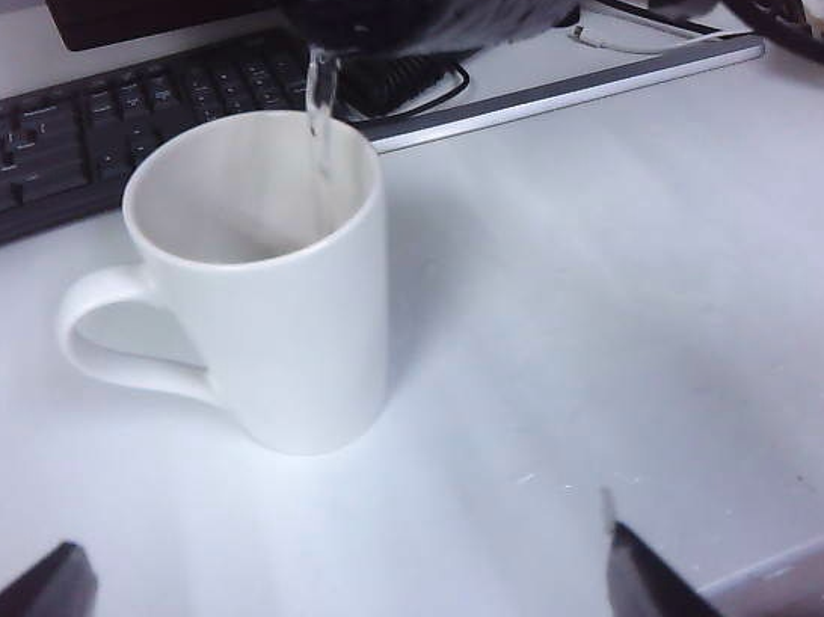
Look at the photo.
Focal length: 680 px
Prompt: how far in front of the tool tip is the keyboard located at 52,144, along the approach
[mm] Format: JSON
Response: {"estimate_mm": 339}

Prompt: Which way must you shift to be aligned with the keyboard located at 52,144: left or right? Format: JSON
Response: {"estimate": "left"}

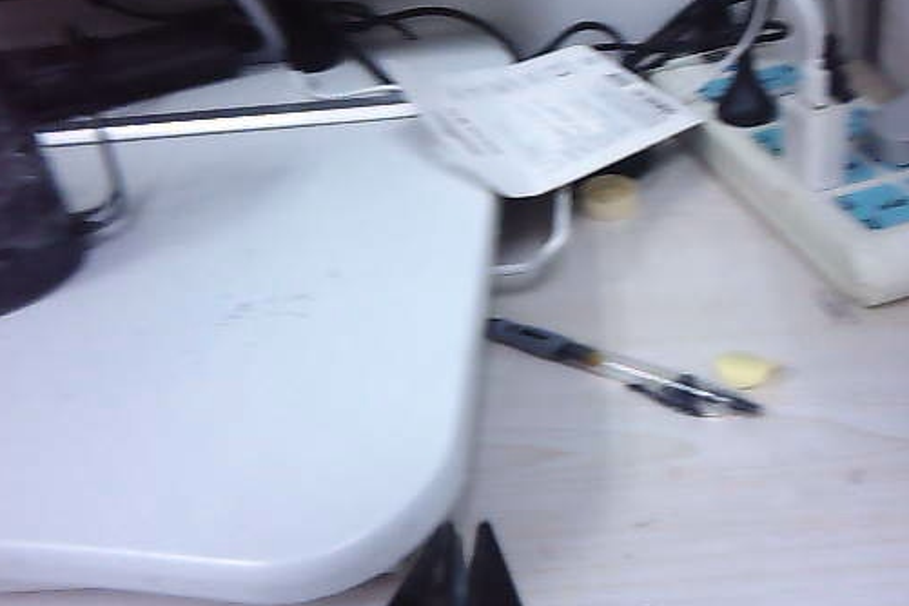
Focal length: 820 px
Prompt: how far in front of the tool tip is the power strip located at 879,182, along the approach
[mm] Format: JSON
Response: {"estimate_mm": 313}

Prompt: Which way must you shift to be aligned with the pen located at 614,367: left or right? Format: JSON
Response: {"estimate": "right"}

